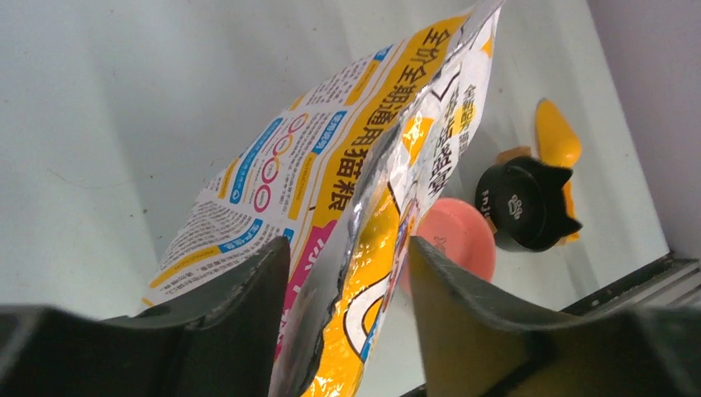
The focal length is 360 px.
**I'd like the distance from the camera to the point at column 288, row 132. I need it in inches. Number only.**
9.3

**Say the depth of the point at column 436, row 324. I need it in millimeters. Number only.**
101

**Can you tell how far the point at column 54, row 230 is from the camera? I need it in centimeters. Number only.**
30.9

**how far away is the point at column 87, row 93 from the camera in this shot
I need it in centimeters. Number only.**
33.6

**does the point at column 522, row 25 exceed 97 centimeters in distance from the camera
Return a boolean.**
False

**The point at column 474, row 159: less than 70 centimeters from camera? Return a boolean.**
True

